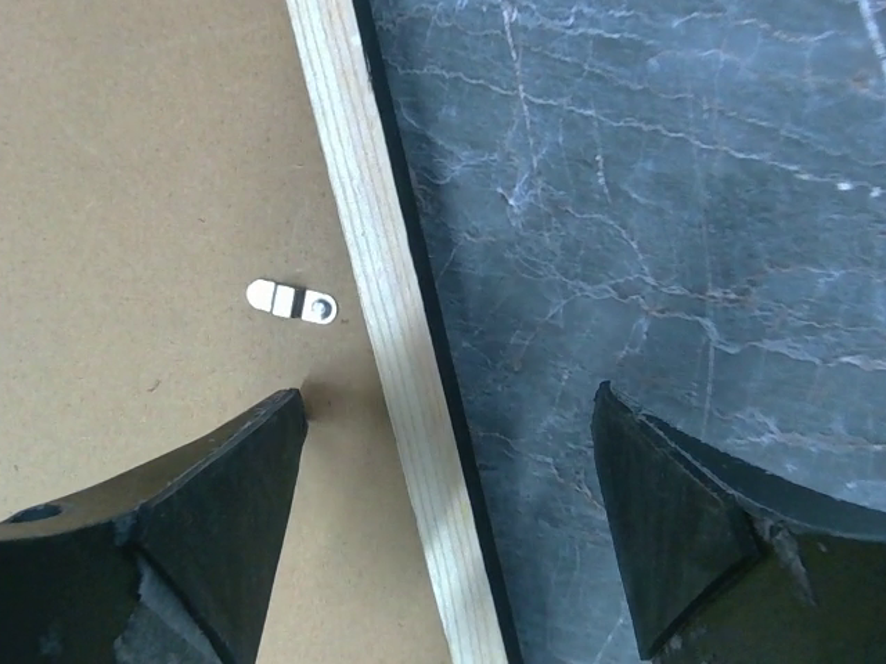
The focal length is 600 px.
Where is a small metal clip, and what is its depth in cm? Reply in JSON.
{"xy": [285, 300], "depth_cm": 15.2}
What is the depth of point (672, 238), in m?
0.147
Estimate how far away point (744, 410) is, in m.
0.151
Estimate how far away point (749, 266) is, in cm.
14.6
